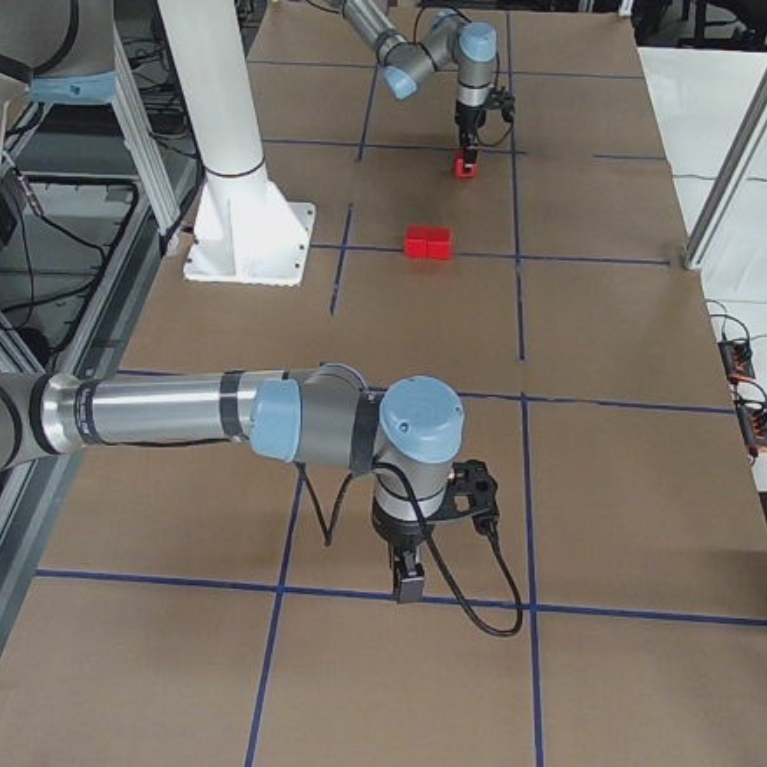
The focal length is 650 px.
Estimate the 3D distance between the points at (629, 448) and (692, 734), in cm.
47.2
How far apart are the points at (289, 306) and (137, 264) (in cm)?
155.6
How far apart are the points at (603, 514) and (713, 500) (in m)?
0.198
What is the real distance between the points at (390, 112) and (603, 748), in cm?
160.7
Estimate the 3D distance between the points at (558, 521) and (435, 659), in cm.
30.9
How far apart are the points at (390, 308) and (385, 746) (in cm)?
83.1
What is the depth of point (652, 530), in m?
1.085
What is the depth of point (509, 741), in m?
0.898
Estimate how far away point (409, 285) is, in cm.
141.0
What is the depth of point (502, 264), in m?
1.450
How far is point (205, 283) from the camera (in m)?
1.410
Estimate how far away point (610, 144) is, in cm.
172.3
